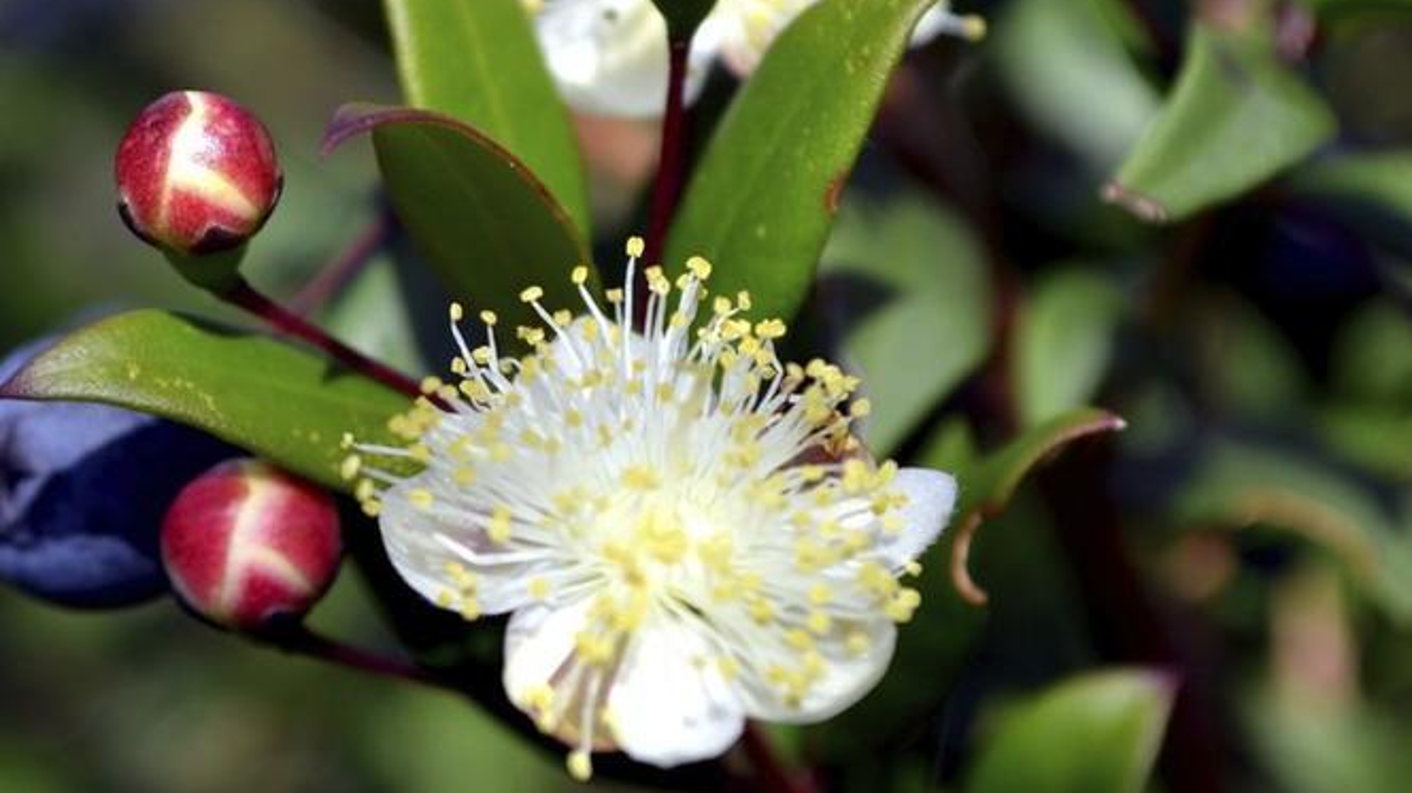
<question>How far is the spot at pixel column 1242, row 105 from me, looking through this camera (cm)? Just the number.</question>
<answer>15.5</answer>
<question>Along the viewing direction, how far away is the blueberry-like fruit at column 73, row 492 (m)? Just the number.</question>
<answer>0.150</answer>
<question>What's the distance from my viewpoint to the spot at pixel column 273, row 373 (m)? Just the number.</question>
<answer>0.139</answer>
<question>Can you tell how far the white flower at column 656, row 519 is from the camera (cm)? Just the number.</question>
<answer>14.3</answer>
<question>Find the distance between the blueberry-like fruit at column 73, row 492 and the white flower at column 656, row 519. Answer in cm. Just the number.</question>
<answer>2.3</answer>
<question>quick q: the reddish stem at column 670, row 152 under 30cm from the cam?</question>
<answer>Yes.</answer>
